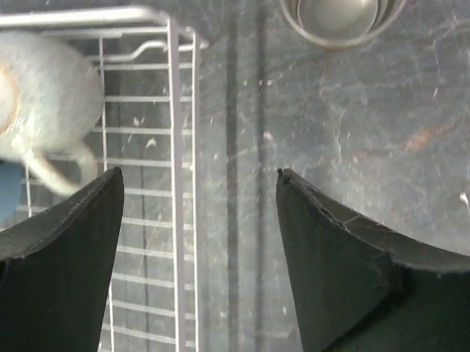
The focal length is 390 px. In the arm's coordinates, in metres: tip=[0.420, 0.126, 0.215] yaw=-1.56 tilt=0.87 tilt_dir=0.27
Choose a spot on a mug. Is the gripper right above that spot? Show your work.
Mug: pixel (28, 92)
Going straight down, the gripper lands at: (265, 144)
Offset right in the picture ≈ -0.139 m
Offset up in the picture ≈ 0.041 m
Picture right, in the arm's axes = (cos(yaw), sin(yaw)) = (cos(-1.56), sin(-1.56)) = (0.011, -1.000)
Picture up, in the arm's axes = (-sin(yaw), cos(yaw)) = (1.000, 0.011)
Move = offset right × picture right + offset up × picture up = -0.139 × (0.011, -1.000) + 0.041 × (1.000, 0.011) = (0.039, 0.139) m
New position = tip + move = (0.420, 0.126) + (0.039, 0.139) = (0.459, 0.265) m
Length of the move = √(0.039² + 0.139²) = 0.144 m
Lined up (within 0.02 m)? 0.144 ≥ 0.02, so no
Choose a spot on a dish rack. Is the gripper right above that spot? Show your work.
Dish rack: pixel (145, 55)
Going straight down, the gripper lands at: (265, 144)
Offset right in the picture ≈ -0.113 m
Offset up in the picture ≈ 0.083 m
Picture right, in the arm's axes = (cos(yaw), sin(yaw)) = (cos(-1.56), sin(-1.56)) = (0.011, -1.000)
Picture up, in the arm's axes = (-sin(yaw), cos(yaw)) = (1.000, 0.011)
Move = offset right × picture right + offset up × picture up = -0.113 × (0.011, -1.000) + 0.083 × (1.000, 0.011) = (0.082, 0.114) m
New position = tip + move = (0.420, 0.126) + (0.082, 0.114) = (0.502, 0.240) m
Length of the move = √(0.082² + 0.114²) = 0.140 m
Lined up (within 0.02 m)? 0.140 ≥ 0.02, so no
